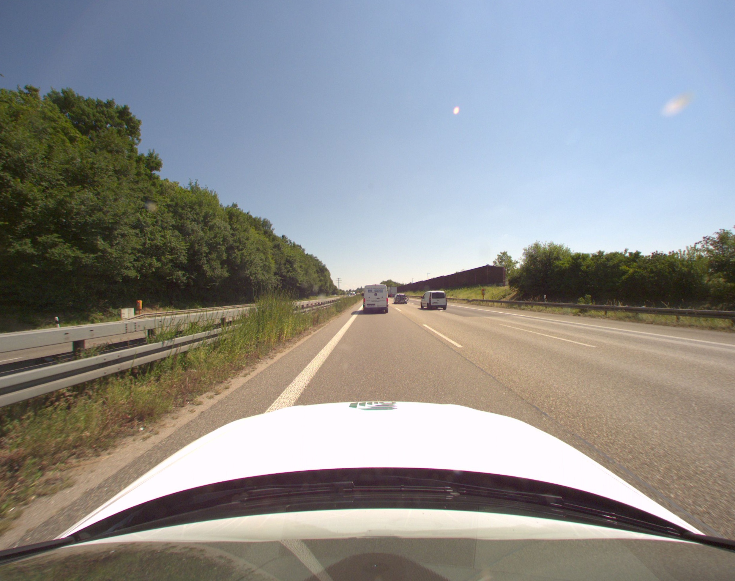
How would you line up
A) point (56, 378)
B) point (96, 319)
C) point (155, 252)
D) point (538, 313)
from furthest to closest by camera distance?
point (155, 252) > point (96, 319) > point (538, 313) > point (56, 378)

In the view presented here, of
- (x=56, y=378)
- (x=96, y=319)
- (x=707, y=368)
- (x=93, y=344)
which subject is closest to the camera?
(x=56, y=378)

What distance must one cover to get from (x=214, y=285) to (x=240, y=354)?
4309 centimetres

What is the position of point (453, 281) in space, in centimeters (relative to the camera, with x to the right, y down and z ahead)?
(2208, -228, 7359)

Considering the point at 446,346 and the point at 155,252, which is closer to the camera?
the point at 446,346

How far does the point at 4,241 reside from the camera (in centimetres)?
2019

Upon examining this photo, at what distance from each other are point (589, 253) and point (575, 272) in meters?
1.95

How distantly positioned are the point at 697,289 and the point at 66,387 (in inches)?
990

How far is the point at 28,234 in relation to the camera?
22087 millimetres

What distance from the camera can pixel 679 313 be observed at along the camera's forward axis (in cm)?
1276

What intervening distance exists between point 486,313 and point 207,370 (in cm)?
1965

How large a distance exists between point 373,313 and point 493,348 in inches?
624

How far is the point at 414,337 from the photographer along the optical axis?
33.2ft

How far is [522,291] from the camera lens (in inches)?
1285

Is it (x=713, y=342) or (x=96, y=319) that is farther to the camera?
(x=96, y=319)

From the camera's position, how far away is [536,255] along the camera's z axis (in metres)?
29.3

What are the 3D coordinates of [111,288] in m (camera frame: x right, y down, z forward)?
(-25.54, -0.15, 28.95)

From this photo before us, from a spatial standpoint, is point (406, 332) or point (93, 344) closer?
point (93, 344)

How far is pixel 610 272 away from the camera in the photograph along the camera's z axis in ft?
67.8

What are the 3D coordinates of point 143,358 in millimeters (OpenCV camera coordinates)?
(-3763, 1124, 4854)

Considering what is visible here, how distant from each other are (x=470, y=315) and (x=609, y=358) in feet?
42.6

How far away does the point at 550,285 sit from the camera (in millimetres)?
27847

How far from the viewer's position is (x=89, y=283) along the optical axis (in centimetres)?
2601
